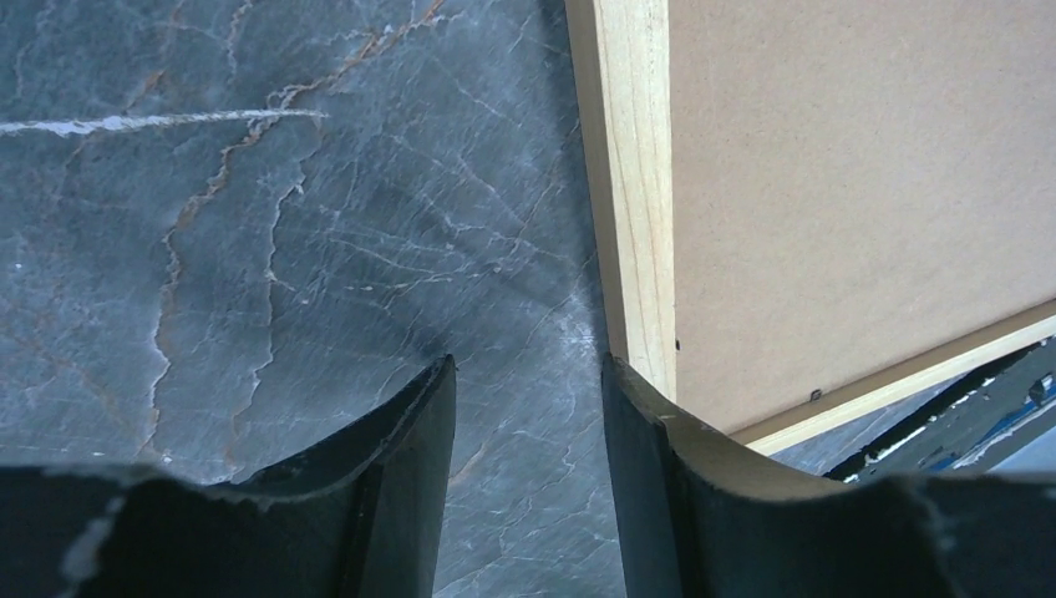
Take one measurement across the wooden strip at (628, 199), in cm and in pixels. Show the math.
Real size ≈ 1.9 cm
Endpoints: (592, 201), (672, 198)
Size in the image = √((672 − 592)² + (201 − 198)²) = 80 px
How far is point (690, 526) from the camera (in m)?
0.065
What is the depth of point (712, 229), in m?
0.146
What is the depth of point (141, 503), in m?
0.034
